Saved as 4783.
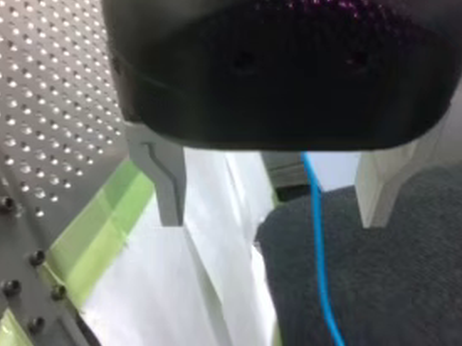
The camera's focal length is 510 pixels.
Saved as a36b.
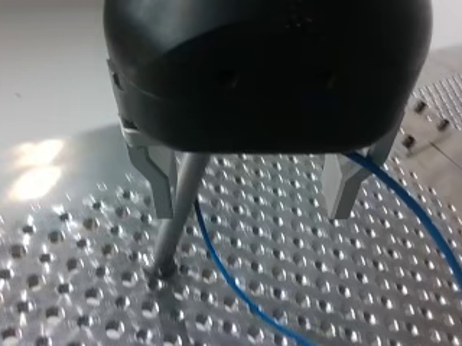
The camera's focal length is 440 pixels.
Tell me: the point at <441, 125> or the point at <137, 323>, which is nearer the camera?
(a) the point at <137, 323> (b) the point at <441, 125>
a
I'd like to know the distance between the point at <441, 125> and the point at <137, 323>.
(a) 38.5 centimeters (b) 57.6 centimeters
a
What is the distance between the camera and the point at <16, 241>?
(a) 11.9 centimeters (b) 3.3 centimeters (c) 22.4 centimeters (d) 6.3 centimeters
c
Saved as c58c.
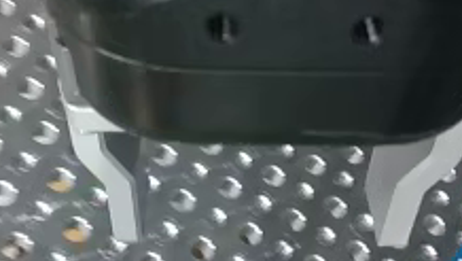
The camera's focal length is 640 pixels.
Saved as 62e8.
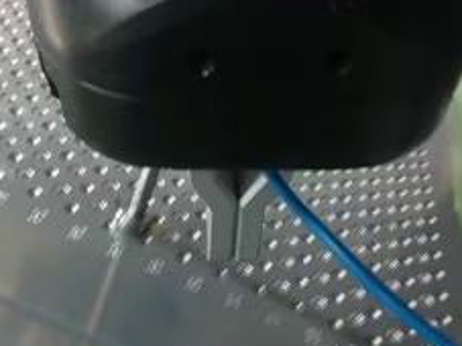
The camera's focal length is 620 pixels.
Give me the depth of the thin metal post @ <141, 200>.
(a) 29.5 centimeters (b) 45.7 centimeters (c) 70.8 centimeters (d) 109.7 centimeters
a
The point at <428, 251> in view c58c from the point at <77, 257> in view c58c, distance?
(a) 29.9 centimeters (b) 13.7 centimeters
b
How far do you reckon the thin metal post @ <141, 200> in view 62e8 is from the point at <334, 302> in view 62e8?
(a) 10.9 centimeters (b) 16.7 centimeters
a
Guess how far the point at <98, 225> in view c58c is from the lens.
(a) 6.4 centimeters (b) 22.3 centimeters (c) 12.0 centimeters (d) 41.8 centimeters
b
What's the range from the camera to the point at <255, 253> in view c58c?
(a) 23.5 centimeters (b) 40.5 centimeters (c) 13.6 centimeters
a
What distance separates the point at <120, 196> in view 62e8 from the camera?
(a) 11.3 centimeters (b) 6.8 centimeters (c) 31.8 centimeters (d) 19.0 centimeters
c
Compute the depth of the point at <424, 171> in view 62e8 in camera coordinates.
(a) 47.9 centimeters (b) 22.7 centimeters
a
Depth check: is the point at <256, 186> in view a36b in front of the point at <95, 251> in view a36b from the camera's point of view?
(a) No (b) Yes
a
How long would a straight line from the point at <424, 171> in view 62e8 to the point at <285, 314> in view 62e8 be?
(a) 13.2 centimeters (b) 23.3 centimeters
b
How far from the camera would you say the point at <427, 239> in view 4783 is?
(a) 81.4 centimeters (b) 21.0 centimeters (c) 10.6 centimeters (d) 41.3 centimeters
a
